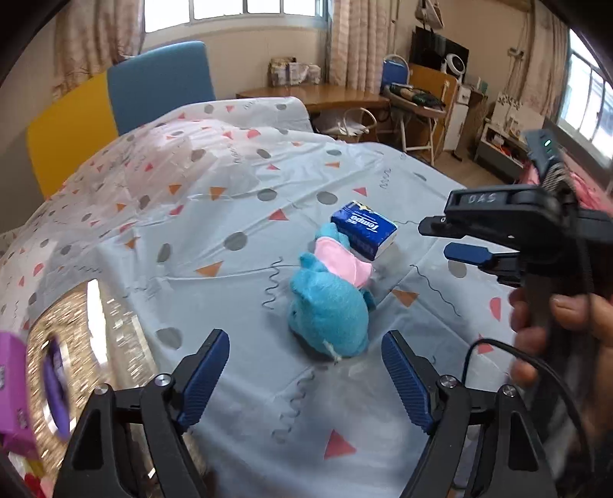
Prompt: Work out how far the spot at (404, 409) is from the camera's viewpoint. Give it in cm.
Response: 17.0 cm

Prompt: depth from camera for the spot at (368, 353)
Give it in cm.
Response: 20.8 cm

Prompt: Is the spot at (326, 106) farther from the camera than the spot at (395, 103)? (yes/no)
Response: No

